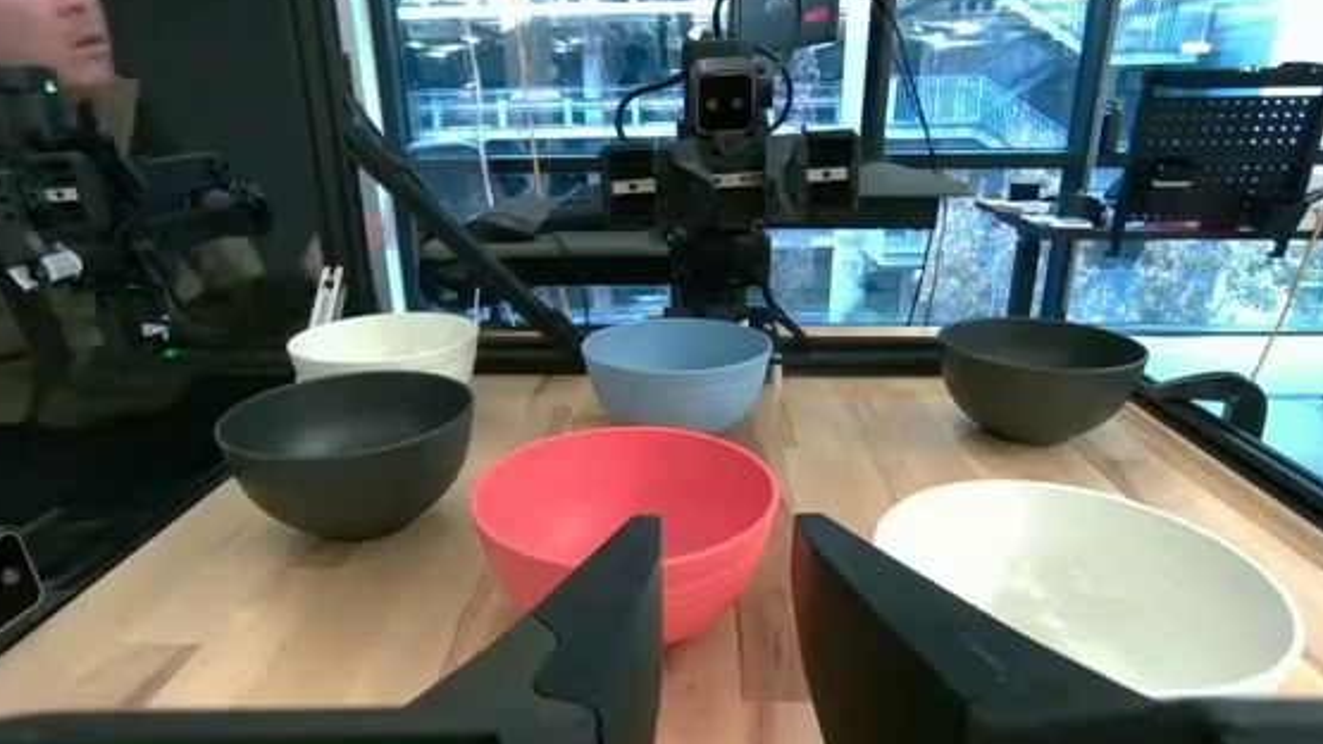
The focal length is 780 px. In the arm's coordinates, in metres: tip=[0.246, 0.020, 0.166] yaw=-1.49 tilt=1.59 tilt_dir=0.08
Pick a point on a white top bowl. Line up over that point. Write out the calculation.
White top bowl: pixel (1112, 580)
Where the gripper would land: below the image
Gap right in the image ~ 0.198 m
Gap up in the image ~ 0.217 m
Image right, in the arm's axes = (cos(yaw), sin(yaw)) = (cos(-1.49), sin(-1.49)) = (0.081, -0.997)
Image up, in the arm's axes = (-sin(yaw), cos(yaw)) = (0.997, 0.081)
Move = gap right * image right + gap up * image up = 0.198 * (0.081, -0.997) + 0.217 * (0.997, 0.081) = (0.232, -0.180) m
Target = tip + move = (0.246, 0.020) + (0.232, -0.180) = (0.478, -0.160) m
Distance to move = sqrt(0.232**2 + (-0.180)**2) = 0.294 m
Lined up before moving (within 0.02 m)? 0.294 >= 0.02, so no
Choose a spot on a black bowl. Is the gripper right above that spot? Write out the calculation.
Black bowl: pixel (344, 494)
Where the gripper would land: below the image
Gap right in the image ~ -0.187 m
Gap up in the image ~ 0.291 m
Image right, in the arm's axes = (cos(yaw), sin(yaw)) = (cos(-1.49), sin(-1.49)) = (0.081, -0.997)
Image up, in the arm's axes = (-sin(yaw), cos(yaw)) = (0.997, 0.081)
Move = gap right * image right + gap up * image up = -0.187 * (0.081, -0.997) + 0.291 * (0.997, 0.081) = (0.275, 0.210) m
Target = tip + move = (0.246, 0.020) + (0.275, 0.210) = (0.521, 0.230) m
Distance to move = sqrt(0.275**2 + 0.210**2) = 0.346 m
Lined up (within 0.02 m)? 0.346 >= 0.02, so no
